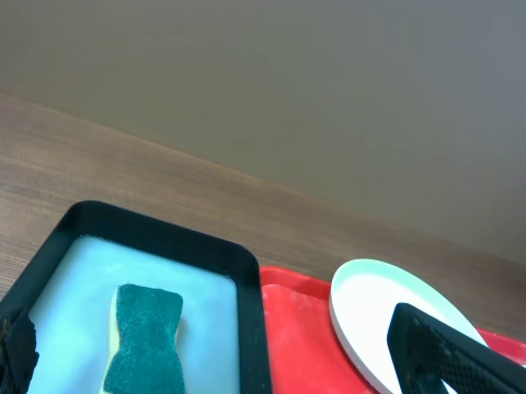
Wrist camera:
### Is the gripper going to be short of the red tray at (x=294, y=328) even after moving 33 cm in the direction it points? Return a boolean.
false

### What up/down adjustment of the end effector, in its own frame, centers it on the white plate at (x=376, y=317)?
down: 0.215 m

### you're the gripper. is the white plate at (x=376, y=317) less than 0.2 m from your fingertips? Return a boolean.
false

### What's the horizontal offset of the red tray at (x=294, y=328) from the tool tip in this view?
right: 0.081 m

